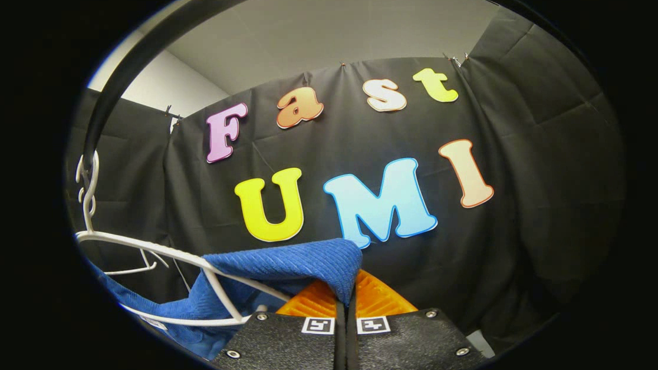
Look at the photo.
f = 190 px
depth from camera for the spot at (427, 289) 50.7 cm
Any idea how far the spot at (427, 289) is from the spot at (360, 48)? 267.9 cm
Checking: how far is the spot at (309, 82) from my camera right now? 81.6 cm
Need to know the nearer one: the spot at (360, 48) or the spot at (368, 172). the spot at (368, 172)
